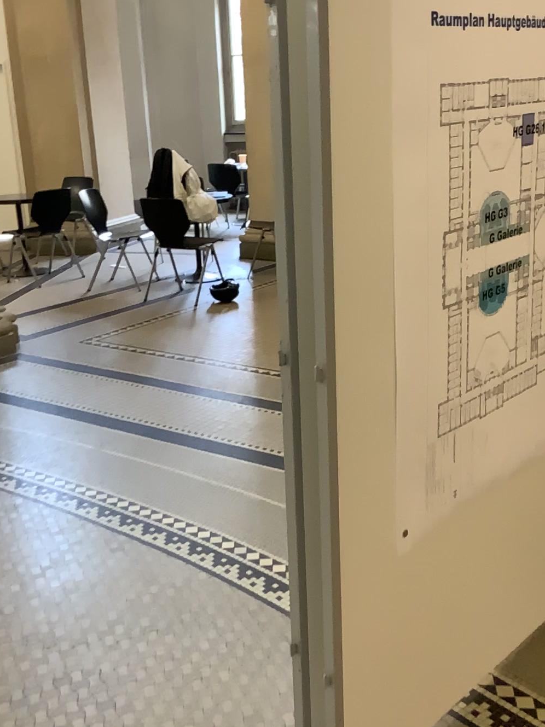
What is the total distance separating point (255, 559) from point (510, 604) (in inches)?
40.5

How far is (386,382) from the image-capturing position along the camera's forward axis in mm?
1606

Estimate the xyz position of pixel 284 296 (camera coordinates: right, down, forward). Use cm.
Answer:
(2, -12, 157)

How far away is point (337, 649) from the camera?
5.36 ft

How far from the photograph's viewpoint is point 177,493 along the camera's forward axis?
3.49 m

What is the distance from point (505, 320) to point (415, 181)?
0.47 metres

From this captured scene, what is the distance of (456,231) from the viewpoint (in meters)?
1.68

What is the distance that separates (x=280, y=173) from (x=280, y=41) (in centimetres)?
21

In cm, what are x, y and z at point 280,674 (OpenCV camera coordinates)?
(2, 83, 236)

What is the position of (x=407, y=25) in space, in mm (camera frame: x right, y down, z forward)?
(227, -569, 1465)

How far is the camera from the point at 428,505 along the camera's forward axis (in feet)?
5.85

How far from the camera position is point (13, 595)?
111 inches

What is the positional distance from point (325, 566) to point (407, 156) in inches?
29.3

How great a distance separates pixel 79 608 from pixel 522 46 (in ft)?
6.65

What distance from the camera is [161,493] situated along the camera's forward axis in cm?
350

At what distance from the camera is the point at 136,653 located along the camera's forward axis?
8.18 ft

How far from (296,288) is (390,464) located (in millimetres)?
388

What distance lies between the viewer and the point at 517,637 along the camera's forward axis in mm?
2250
